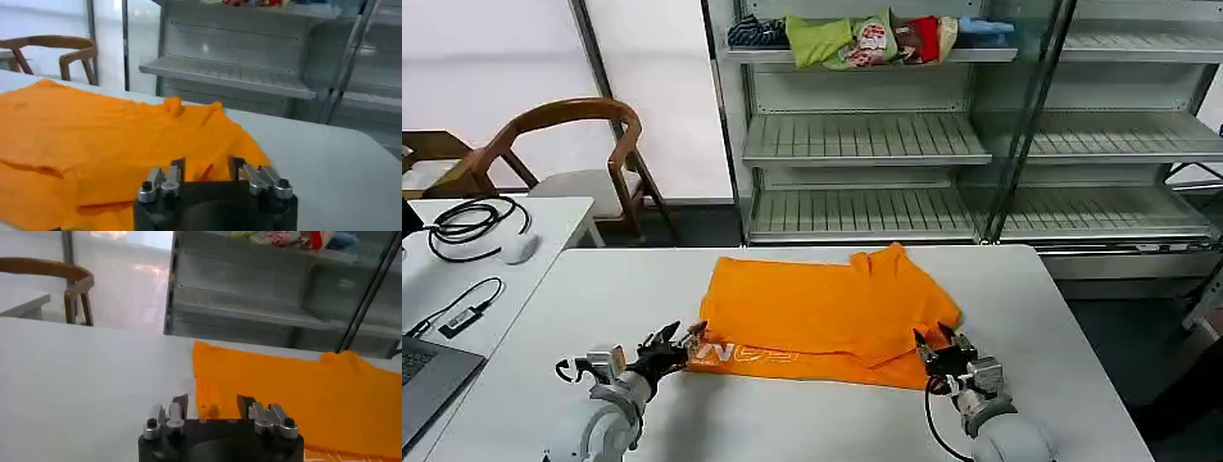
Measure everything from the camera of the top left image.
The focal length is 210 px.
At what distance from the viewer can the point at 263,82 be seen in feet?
3.48

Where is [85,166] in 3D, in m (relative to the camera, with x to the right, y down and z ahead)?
(-0.150, 0.059, 0.261)

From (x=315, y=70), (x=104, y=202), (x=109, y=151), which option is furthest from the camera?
(x=315, y=70)

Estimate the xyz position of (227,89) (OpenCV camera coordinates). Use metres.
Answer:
(0.159, -0.199, 1.409)

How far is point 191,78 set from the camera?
1.08 m

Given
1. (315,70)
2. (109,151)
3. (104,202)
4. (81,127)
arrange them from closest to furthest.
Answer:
(104,202) < (109,151) < (81,127) < (315,70)

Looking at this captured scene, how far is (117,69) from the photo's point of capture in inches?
71.42

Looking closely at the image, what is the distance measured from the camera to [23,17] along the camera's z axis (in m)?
1.78

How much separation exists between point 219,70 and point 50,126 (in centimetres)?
97.9

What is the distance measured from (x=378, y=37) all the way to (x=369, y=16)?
0.48 m

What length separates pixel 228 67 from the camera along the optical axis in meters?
1.28

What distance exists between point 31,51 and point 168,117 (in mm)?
2129

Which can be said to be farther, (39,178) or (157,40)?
(157,40)

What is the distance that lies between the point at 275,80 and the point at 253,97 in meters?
0.28

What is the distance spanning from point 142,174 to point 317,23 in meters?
1.26

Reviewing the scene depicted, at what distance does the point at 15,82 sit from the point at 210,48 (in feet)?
3.48

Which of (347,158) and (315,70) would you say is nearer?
(347,158)

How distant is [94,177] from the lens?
0.785ft

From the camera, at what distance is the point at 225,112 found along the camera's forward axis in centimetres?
48.4

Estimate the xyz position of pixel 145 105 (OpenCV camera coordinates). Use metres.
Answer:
(-0.128, -0.032, 0.460)

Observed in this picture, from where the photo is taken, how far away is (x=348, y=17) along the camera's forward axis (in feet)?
2.71

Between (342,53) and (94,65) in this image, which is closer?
(342,53)

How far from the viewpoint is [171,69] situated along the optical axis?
1097 millimetres
